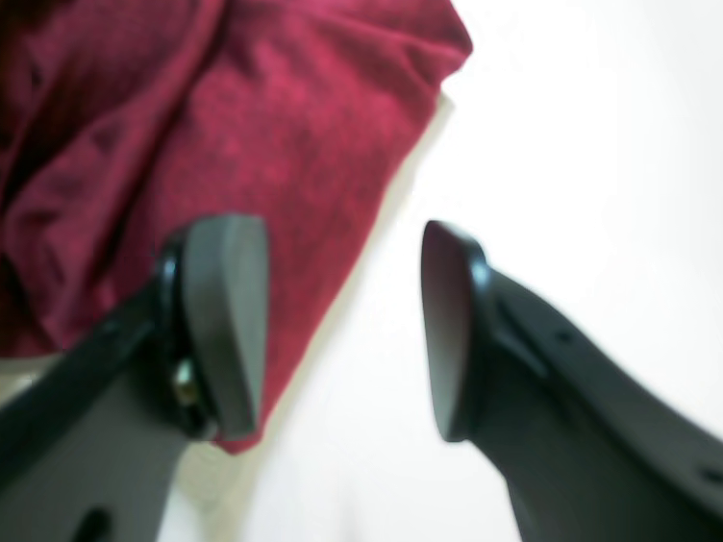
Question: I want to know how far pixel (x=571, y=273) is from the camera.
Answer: around 203 millimeters

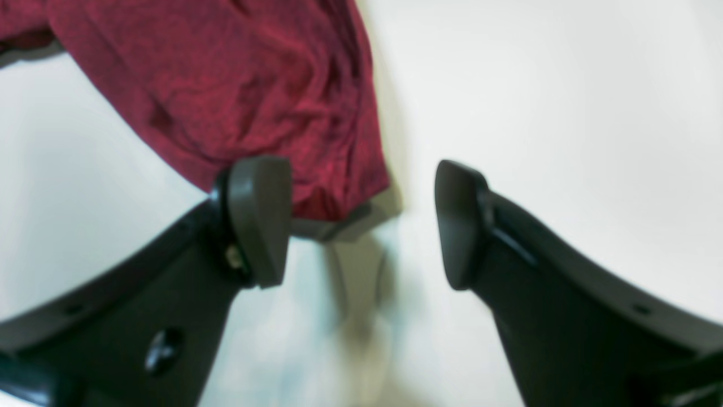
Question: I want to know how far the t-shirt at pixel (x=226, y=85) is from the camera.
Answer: around 138 millimeters

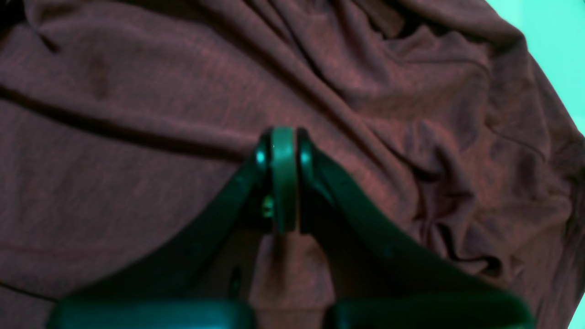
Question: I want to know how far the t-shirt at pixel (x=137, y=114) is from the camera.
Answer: around 116 millimeters

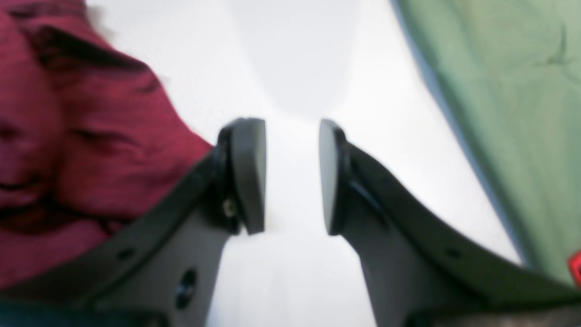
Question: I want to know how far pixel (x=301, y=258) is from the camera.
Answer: around 178 millimeters

